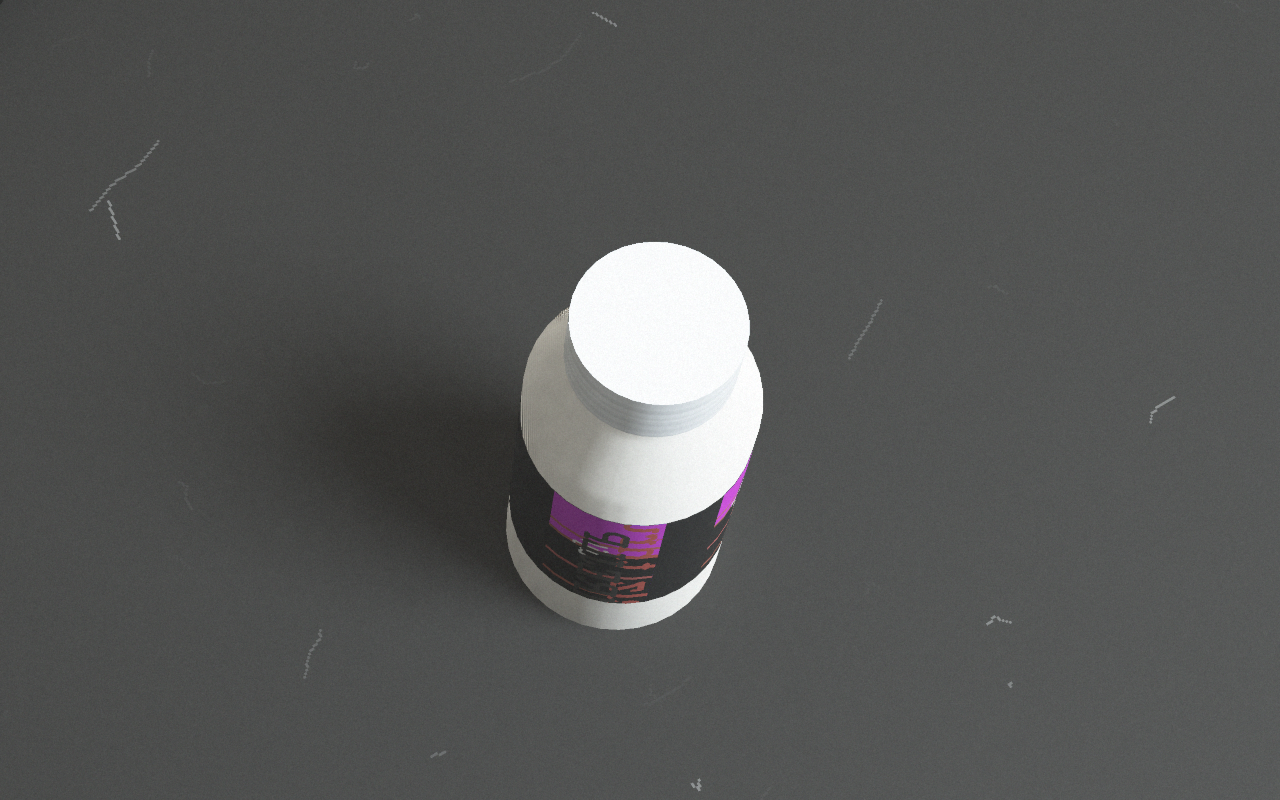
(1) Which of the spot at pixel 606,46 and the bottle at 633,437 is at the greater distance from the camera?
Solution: The spot at pixel 606,46
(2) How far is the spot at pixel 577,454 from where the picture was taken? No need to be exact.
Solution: 17 inches
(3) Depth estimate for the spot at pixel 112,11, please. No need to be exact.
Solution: 21 inches
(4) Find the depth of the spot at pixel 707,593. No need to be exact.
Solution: 20 inches
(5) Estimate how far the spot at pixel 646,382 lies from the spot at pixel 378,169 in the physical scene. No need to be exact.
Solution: 5 inches
